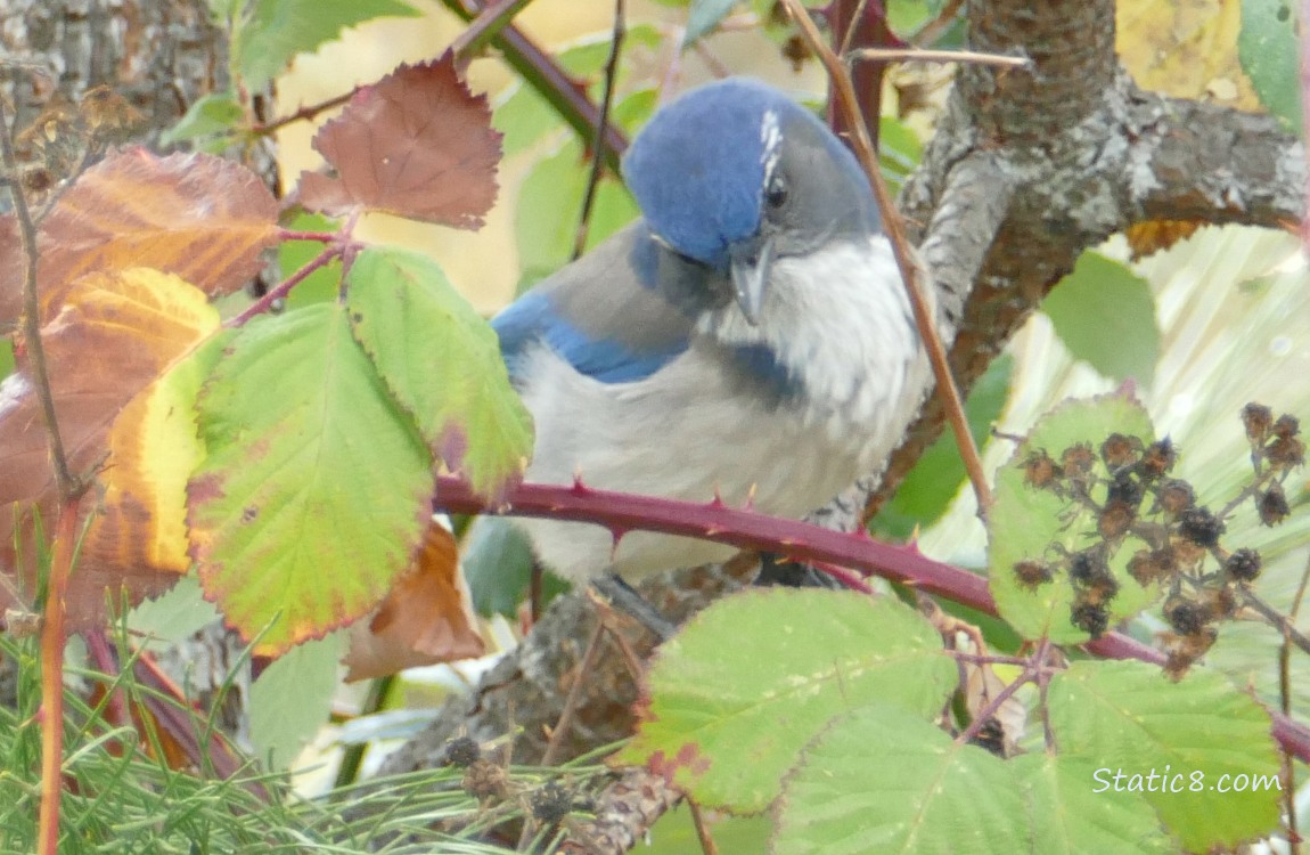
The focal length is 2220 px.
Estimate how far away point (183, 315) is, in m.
0.542
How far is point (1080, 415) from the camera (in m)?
0.577
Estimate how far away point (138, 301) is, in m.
0.537
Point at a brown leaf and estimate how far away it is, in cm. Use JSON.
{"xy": [410, 151], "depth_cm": 56.0}
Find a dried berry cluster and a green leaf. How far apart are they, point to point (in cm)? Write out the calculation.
Dried berry cluster: pixel (1161, 527), depth ≈ 52.6 cm
Green leaf: pixel (303, 480), depth ≈ 53.1 cm
Offset across the image ≈ 20.5 cm
Depth offset = 53.1 - 52.6 = 0.5 cm
Straight-line distance = √(offset across the image² + depth offset²) = √(20.5² + 0.5²) = 20.5 cm
